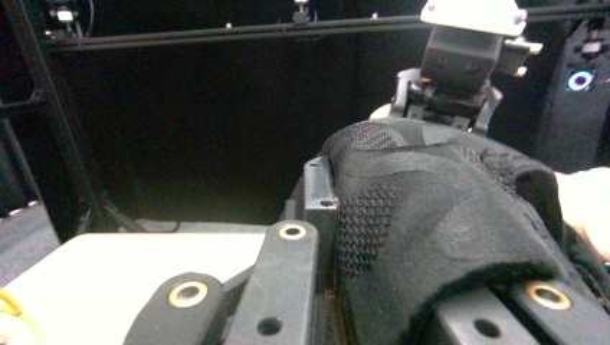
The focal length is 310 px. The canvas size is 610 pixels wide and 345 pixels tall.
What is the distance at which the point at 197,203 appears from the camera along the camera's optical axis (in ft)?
4.912

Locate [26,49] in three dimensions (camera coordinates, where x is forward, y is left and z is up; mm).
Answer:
(1091, 979, 434)

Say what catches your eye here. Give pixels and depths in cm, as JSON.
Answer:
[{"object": "fabric", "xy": [430, 223], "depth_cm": 6.8}]

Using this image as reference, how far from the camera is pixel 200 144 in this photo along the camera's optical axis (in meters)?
1.368

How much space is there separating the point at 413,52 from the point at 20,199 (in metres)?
2.529

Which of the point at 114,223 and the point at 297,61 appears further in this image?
the point at 114,223

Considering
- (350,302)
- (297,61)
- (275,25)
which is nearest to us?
(350,302)

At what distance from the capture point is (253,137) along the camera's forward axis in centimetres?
132.5

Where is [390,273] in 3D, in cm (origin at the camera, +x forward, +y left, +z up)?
(6.9, -1.9, -2.2)

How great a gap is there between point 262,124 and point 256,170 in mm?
213

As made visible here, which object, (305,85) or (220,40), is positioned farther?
(305,85)

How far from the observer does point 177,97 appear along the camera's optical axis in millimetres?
1292

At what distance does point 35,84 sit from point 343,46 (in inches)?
45.10

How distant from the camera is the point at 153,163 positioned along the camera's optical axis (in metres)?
1.432

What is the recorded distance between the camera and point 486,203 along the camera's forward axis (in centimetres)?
6.7

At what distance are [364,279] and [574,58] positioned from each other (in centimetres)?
131.4

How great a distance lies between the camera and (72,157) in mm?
1269

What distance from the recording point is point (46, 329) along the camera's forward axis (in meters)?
0.393
